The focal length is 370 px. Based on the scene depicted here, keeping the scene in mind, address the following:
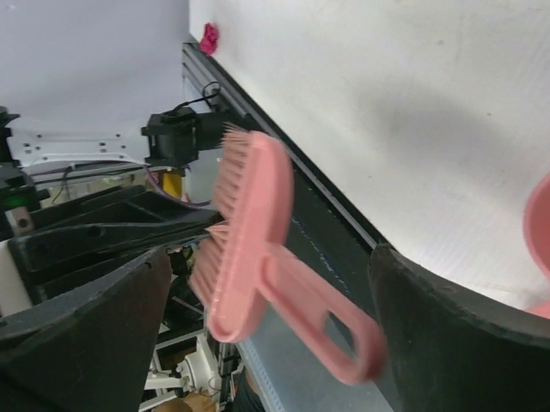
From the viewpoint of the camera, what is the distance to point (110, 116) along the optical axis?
2.795ft

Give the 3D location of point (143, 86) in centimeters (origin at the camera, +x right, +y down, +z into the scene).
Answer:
(-30.3, -27.6, 84.3)

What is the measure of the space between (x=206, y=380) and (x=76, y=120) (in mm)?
781

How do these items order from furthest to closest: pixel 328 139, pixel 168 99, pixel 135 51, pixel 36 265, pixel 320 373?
pixel 168 99 > pixel 135 51 > pixel 320 373 > pixel 328 139 > pixel 36 265

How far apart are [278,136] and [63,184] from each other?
0.430 meters

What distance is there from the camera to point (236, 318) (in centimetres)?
21.0

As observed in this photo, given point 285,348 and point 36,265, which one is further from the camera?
point 285,348

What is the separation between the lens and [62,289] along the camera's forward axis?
0.233 m

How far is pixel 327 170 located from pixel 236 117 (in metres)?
0.265

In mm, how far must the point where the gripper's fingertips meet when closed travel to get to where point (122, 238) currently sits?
134

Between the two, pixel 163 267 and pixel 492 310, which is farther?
pixel 163 267

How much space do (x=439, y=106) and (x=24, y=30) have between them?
2.479 feet

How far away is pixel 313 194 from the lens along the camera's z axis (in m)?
0.461

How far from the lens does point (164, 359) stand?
2778 millimetres

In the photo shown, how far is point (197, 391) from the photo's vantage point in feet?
3.527

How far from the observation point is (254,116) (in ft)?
1.843

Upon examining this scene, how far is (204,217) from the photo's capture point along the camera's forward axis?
248mm

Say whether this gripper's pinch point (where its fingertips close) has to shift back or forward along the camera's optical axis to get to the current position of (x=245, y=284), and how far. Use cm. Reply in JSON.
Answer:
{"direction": "forward", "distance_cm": 5.7}

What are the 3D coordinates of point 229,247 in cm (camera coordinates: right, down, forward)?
(-2.7, 2.4, 21.3)

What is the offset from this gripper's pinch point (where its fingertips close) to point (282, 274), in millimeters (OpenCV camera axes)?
(7, 16, 40)

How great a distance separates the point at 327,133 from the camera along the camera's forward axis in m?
0.405

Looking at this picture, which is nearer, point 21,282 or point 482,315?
point 482,315

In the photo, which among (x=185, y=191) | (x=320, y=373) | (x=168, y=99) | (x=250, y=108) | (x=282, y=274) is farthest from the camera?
(x=185, y=191)

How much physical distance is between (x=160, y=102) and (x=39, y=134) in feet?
1.305

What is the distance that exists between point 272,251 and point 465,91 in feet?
0.588

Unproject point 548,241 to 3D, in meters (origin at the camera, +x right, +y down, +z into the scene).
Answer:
(0.152, 0.020, 0.204)

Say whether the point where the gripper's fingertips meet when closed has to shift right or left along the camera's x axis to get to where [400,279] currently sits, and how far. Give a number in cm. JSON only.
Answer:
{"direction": "right", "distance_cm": 4.0}
